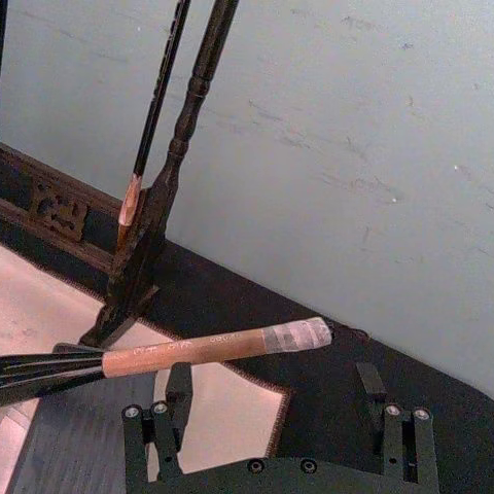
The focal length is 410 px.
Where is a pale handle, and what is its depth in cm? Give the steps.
Location: (311, 333)
Endpoints: (103, 367), (330, 330)
Size in pixels = sqrt((330 - 103)**2 + (367 - 330)**2) = 230 px
Actual size ~ 11.4 cm
Depth = focal length * actual size / size in pixels = 410 * 11.4 / 230 = 20.3 cm
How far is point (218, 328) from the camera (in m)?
0.38
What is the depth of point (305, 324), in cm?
20.1
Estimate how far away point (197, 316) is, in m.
0.39
